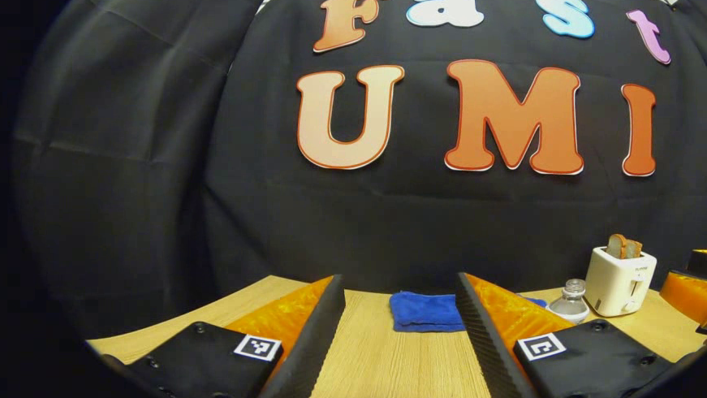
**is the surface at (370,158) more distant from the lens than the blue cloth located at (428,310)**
yes

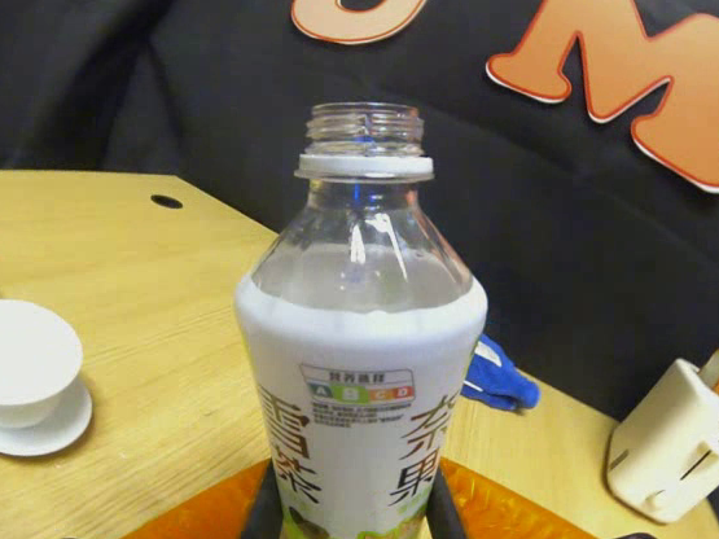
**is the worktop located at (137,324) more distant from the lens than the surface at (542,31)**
no

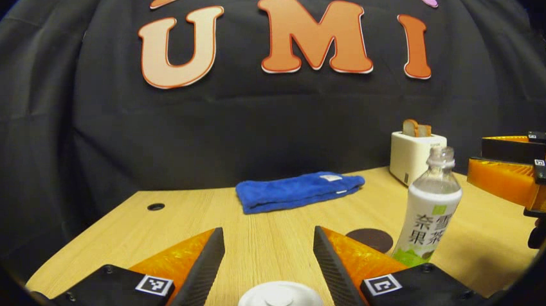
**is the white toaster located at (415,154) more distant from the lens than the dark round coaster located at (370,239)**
yes

